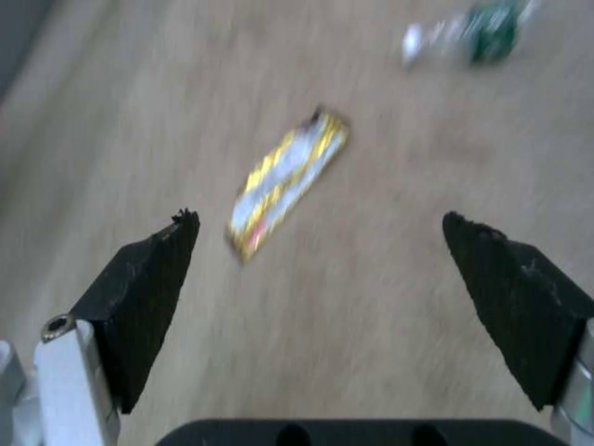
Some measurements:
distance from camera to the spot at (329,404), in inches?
About 12.4 inches
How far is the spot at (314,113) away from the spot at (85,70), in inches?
About 19.8 inches
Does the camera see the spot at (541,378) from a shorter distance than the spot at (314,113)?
Yes
